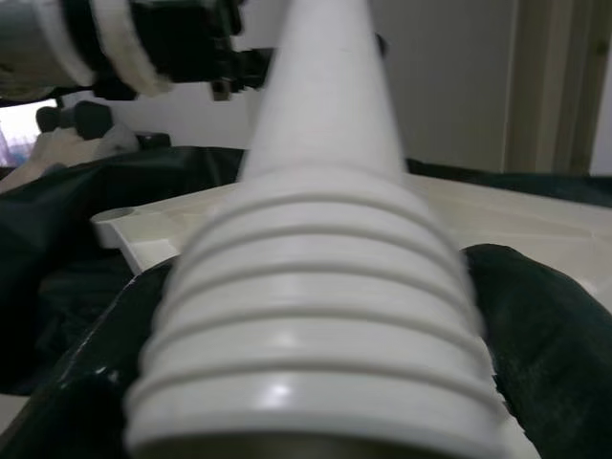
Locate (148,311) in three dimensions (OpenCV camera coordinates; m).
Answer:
(-0.028, 0.015, 0.067)

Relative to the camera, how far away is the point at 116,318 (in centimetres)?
6.6

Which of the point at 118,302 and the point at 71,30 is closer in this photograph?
the point at 118,302

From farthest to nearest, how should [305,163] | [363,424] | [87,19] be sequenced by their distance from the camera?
[87,19] → [305,163] → [363,424]

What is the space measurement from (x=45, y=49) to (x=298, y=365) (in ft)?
0.676

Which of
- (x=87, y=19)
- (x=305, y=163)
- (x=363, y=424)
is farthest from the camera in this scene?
(x=87, y=19)

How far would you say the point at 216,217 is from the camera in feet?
0.214

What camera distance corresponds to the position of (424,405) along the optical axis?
0.151 ft

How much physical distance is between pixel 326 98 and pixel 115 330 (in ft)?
0.195

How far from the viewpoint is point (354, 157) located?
6.8cm

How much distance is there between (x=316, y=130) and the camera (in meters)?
0.073

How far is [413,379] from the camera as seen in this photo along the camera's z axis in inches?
1.85

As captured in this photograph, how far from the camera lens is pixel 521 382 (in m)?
0.065

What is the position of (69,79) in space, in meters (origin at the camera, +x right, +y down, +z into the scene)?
(-0.117, -0.071, 0.188)

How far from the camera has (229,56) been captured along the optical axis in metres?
0.172

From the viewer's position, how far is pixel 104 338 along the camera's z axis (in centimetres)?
6.4

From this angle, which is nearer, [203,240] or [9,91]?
[203,240]

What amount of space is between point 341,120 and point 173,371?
54 mm

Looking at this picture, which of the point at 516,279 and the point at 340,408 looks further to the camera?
the point at 516,279

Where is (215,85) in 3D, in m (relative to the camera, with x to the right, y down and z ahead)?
(-0.043, -0.067, 0.184)

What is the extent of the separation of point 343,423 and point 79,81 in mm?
203

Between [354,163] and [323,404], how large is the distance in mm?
39

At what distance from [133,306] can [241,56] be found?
0.144m
